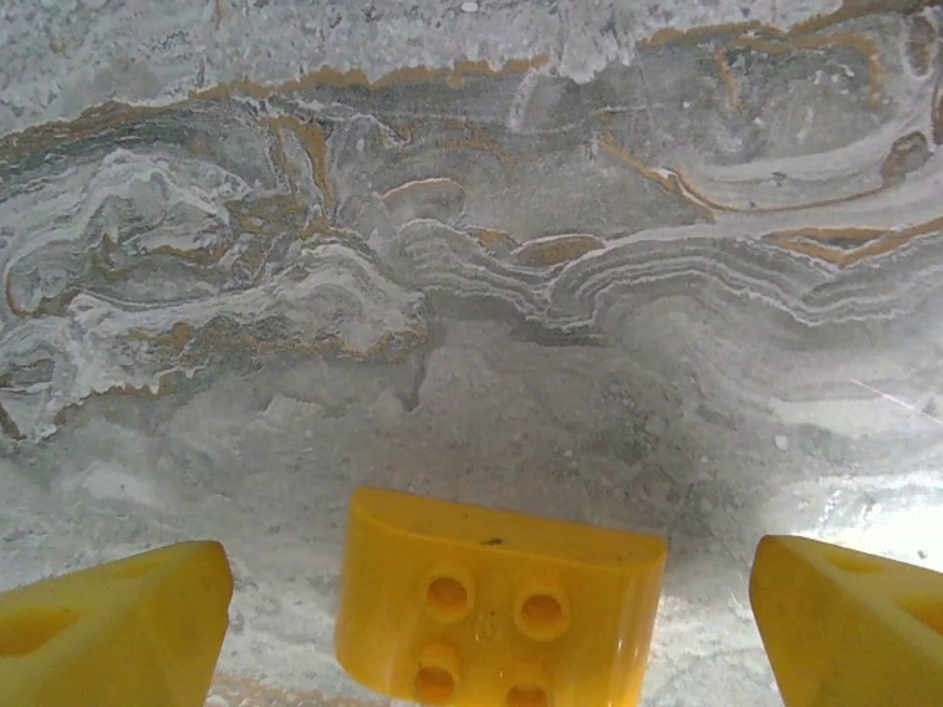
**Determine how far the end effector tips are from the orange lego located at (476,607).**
0.01 m

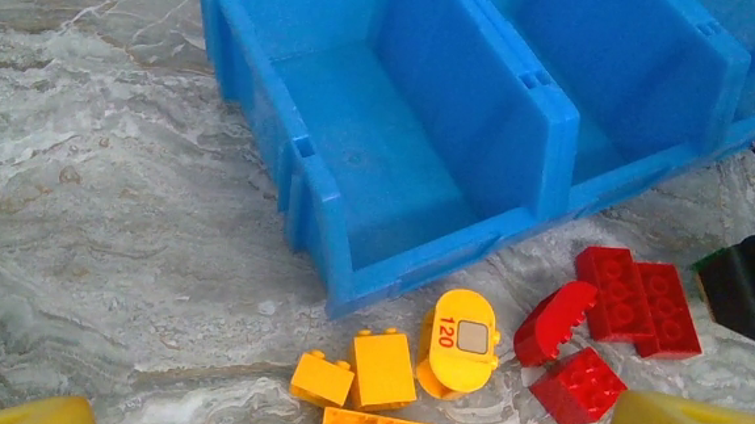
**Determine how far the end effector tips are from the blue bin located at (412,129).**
0.34 m

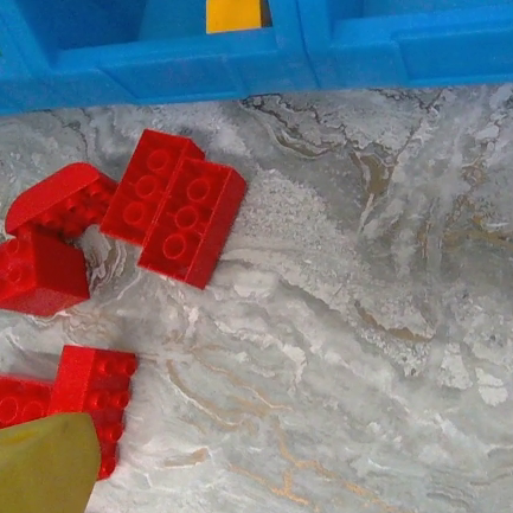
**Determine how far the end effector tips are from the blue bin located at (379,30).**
0.17 m

